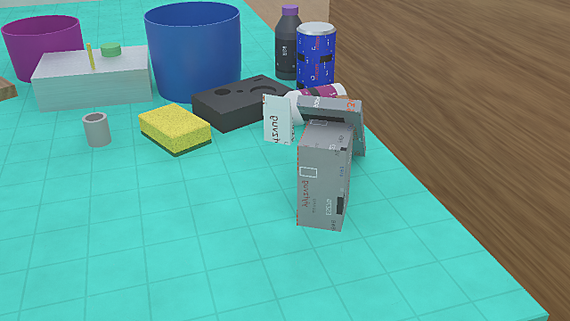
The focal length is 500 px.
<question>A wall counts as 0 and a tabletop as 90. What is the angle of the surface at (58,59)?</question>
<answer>90 degrees.</answer>
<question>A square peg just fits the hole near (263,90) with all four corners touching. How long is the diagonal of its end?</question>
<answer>4.4 centimetres.</answer>
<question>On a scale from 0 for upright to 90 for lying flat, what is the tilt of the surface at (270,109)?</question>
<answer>0 degrees.</answer>
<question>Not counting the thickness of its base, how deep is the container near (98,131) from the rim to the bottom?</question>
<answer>3.5 centimetres.</answer>
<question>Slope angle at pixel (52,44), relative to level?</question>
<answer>88 degrees.</answer>
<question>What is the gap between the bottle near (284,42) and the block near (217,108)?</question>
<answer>6.5 centimetres.</answer>
